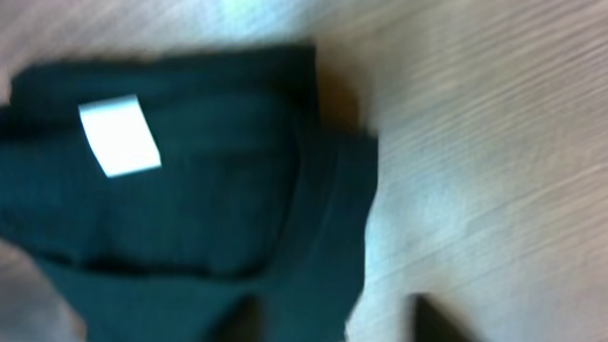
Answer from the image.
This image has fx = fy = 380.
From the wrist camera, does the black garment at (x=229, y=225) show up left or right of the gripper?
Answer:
left
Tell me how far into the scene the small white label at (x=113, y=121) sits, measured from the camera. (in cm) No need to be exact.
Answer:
21 cm
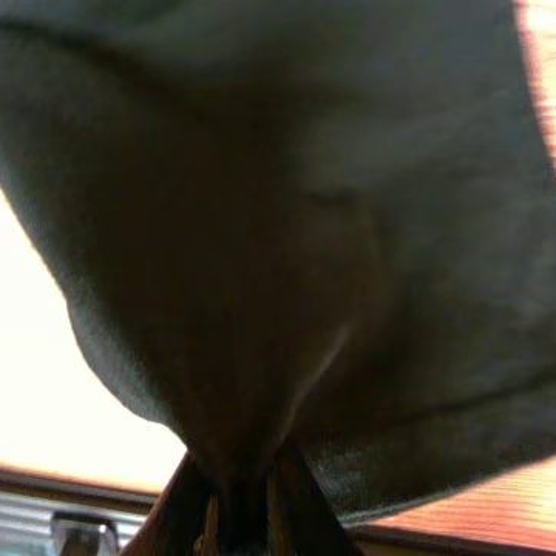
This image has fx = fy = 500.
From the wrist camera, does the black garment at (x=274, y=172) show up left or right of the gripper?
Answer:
right
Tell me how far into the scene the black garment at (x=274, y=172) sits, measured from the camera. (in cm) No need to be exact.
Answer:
19 cm
